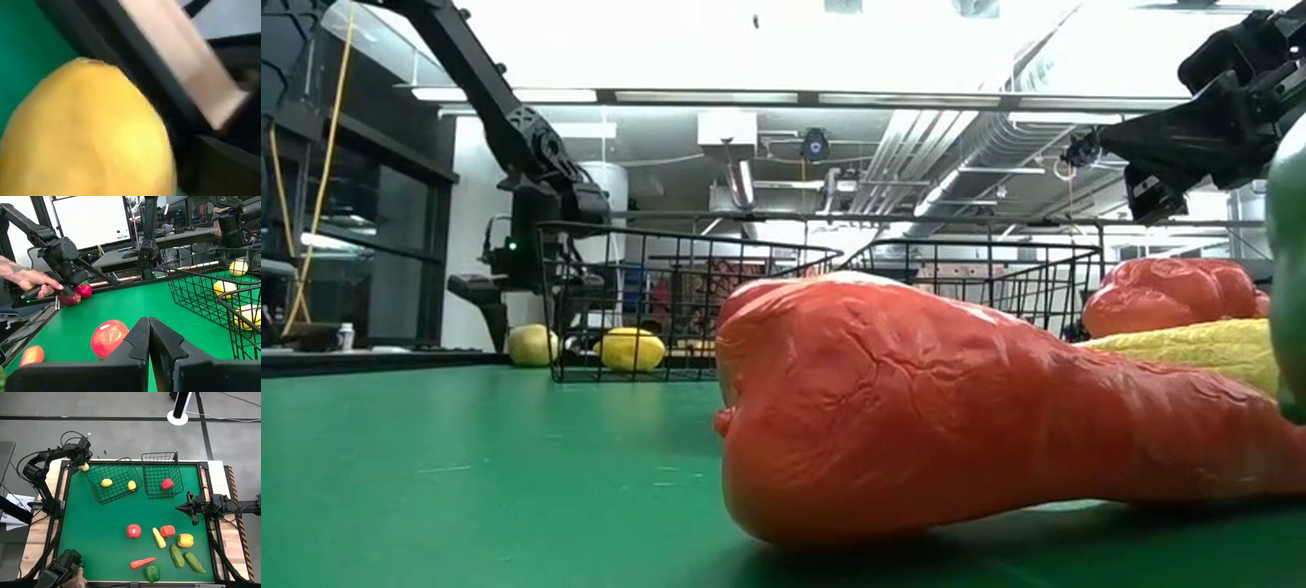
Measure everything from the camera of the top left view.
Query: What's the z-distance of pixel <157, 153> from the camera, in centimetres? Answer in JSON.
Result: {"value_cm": 9.4}
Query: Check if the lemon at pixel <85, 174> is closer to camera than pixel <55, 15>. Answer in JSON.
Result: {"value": true}
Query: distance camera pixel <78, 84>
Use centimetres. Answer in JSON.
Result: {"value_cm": 9.3}
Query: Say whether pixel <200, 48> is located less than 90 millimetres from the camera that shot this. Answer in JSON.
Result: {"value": false}
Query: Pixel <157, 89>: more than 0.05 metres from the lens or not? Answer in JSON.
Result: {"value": true}
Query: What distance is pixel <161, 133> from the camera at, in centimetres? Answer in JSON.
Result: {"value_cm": 10.0}
